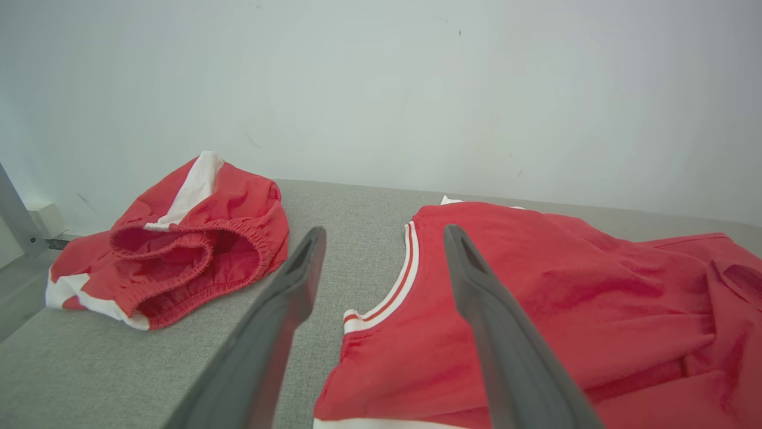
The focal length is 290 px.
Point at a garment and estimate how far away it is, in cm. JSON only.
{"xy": [194, 243], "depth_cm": 23.8}
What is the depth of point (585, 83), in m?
0.547
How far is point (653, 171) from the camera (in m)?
0.617
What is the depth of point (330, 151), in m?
0.625
